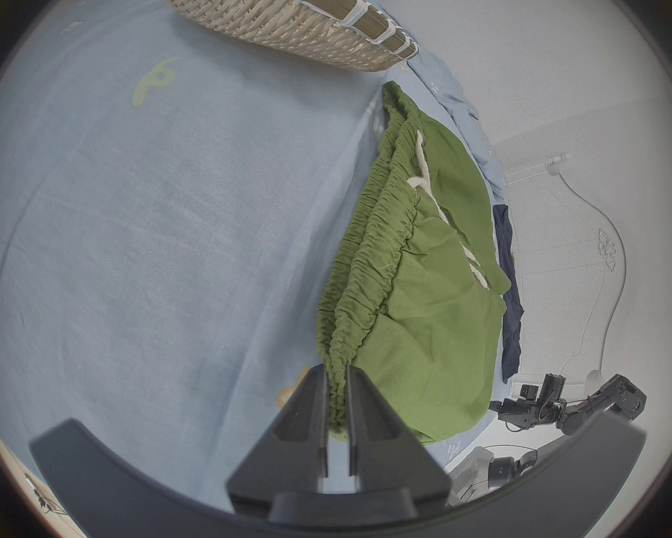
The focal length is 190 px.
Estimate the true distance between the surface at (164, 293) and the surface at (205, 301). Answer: about 1.8 cm
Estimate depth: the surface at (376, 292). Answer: about 10.5 cm
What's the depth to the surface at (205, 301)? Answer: about 7.4 cm
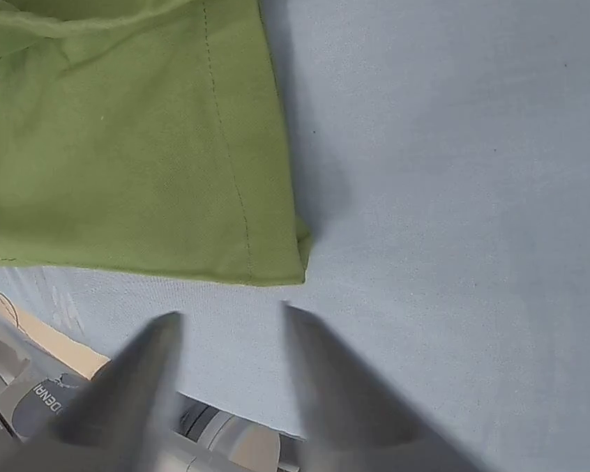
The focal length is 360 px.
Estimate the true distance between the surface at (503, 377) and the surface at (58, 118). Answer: about 21.3 cm
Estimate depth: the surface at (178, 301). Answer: about 16.4 cm
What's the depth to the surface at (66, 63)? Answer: about 14.0 cm
